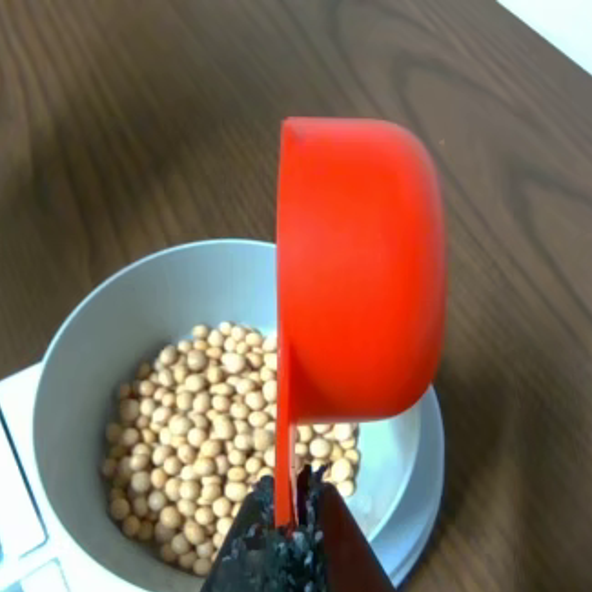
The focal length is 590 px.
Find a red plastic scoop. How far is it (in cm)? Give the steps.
Pixel: (359, 206)
Opposite edges: (278, 322), (440, 323)
Size in the image = √((440 − 278)² + (323 − 322)²) = 162 px
Actual size ≈ 2.8 cm
Distance = focal length × actual size / size in the image = 590 × 2.8 / 162 = 10.2 cm
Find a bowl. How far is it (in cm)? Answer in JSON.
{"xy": [204, 281], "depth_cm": 22.0}
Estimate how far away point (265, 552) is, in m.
0.076
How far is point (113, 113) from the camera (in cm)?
36.4
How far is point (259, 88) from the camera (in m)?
0.378
